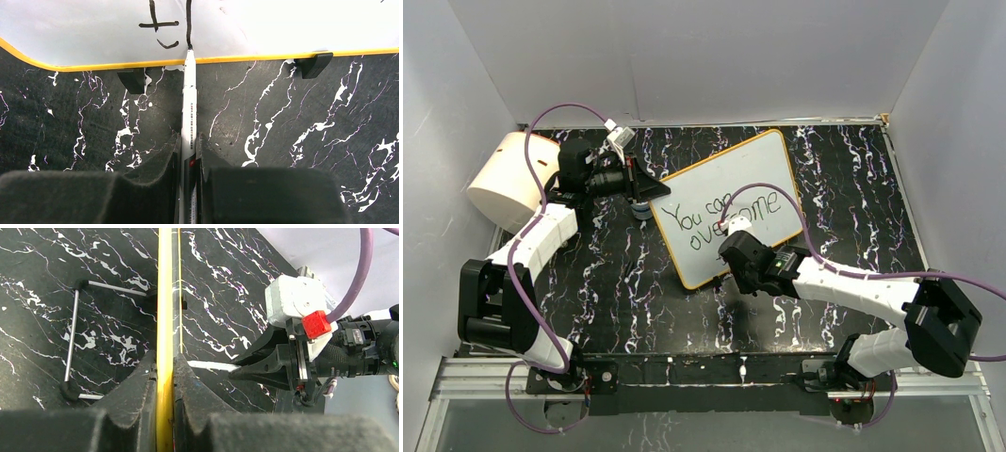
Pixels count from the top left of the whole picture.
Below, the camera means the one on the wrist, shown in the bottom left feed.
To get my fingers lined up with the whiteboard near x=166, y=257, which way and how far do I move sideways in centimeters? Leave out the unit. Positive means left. -0.1
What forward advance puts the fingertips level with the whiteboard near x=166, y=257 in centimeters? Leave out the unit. 3.0
